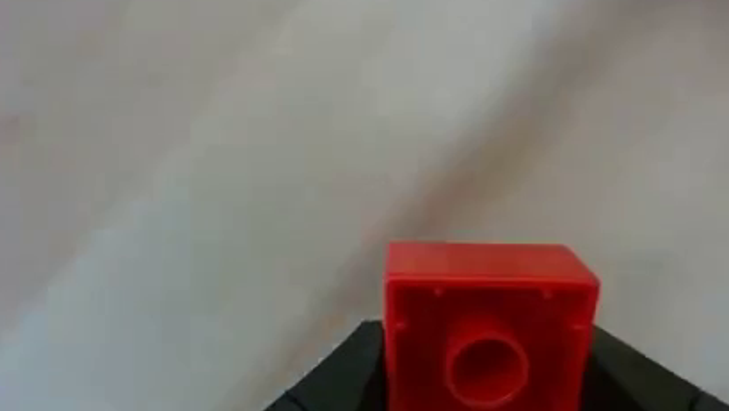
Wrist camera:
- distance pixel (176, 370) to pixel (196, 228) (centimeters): 3.2
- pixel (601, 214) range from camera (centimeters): 12.7
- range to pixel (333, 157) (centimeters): 12.0
